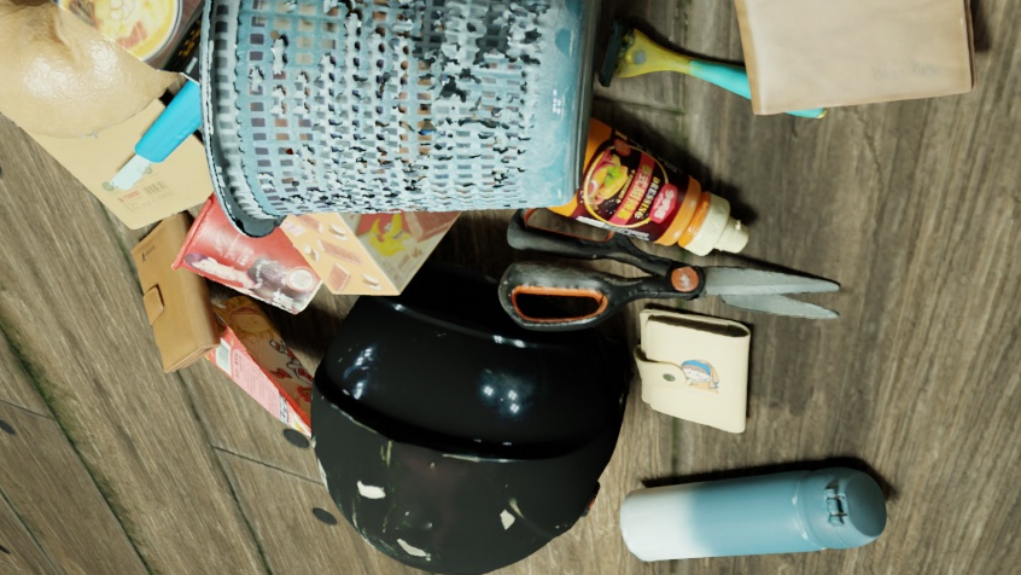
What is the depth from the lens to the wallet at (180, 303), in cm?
105.8
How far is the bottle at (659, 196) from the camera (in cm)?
73.2
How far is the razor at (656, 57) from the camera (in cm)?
65.9
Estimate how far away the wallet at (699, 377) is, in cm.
85.7
